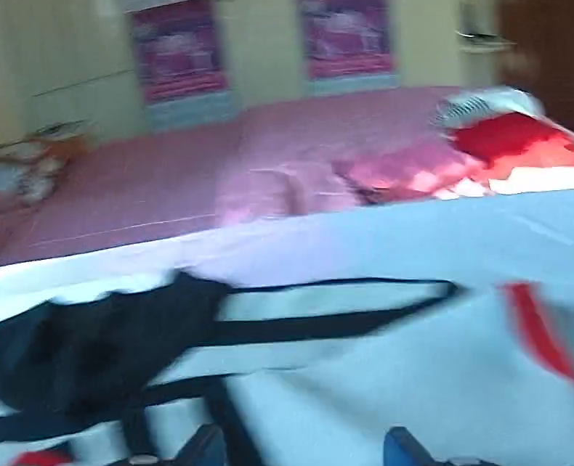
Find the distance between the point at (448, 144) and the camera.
About 118.1 cm
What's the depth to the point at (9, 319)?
About 30.8 cm
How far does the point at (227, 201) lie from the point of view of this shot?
About 116.2 cm
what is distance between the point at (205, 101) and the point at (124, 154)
About 74.7 cm
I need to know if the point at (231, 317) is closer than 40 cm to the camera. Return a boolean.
True
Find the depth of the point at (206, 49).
About 236.4 cm
